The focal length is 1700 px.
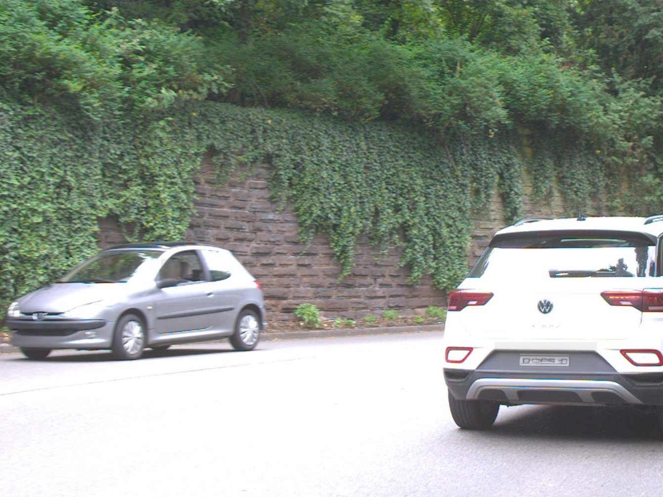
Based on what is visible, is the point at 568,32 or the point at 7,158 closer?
the point at 7,158

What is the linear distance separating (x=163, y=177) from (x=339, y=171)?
409 centimetres

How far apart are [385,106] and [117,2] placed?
5822 millimetres

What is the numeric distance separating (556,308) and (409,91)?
2059 cm

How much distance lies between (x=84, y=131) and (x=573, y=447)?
14768mm

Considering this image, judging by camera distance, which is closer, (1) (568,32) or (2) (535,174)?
(2) (535,174)

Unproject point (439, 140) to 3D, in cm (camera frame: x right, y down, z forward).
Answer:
(203, -200, 3169)

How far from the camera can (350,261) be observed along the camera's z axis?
29712 mm

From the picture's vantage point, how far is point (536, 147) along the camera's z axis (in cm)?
3414

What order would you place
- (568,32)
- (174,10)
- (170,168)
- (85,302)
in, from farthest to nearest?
1. (568,32)
2. (174,10)
3. (170,168)
4. (85,302)

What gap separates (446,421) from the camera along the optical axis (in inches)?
466

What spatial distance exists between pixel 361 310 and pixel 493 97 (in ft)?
15.7

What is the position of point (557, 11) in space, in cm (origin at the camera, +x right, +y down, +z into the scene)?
(483, -503, 3629)

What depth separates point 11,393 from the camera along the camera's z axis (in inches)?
597

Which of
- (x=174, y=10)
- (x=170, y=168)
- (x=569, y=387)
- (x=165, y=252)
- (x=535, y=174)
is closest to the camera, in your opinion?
(x=569, y=387)

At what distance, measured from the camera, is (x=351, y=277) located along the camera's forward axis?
2961cm

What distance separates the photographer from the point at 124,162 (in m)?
25.8

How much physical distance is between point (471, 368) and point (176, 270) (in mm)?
11373

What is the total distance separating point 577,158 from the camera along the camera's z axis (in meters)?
35.0

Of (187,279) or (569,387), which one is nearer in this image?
(569,387)

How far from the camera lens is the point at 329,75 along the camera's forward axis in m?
30.8

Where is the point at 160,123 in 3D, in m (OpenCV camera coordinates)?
(-2.67, -1.93, 26.41)

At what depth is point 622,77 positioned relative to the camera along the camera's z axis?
39615 millimetres
